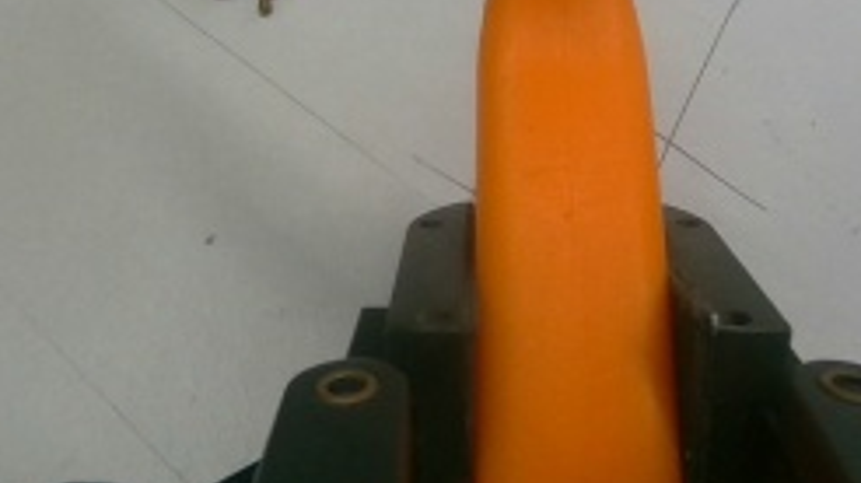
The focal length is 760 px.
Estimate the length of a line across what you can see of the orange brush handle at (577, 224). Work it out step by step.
Physical size ≈ 2.1 cm
Opposite edges: (481, 224), (659, 224)
Apparent size = 659 - 481 = 178 px
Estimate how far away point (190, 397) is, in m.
0.183
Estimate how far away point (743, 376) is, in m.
0.076
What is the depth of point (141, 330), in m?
0.190
